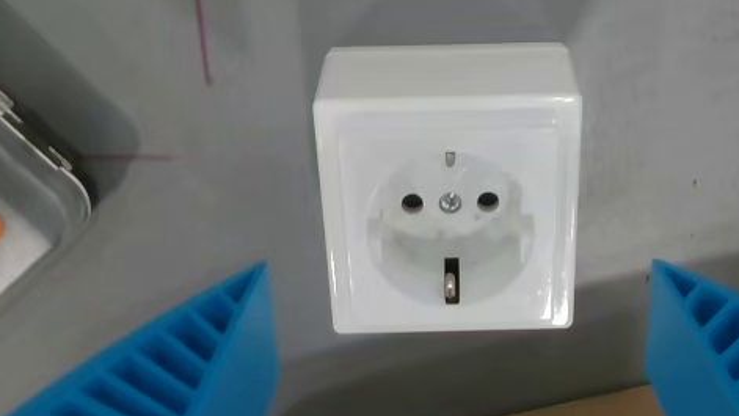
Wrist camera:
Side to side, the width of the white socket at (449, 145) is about 5.9 centimeters.
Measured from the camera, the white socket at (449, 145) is 21.5 centimeters away.
